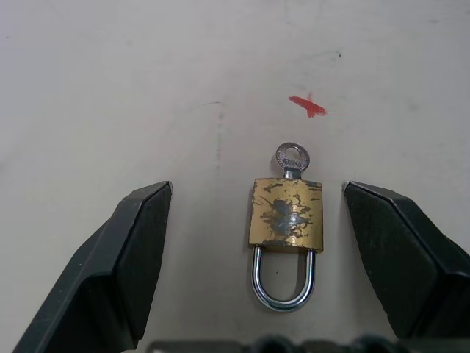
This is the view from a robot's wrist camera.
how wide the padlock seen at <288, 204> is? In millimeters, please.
23 millimeters.
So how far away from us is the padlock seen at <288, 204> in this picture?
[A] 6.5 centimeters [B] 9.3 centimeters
B
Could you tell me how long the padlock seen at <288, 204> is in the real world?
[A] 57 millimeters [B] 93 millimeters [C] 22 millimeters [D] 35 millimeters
A
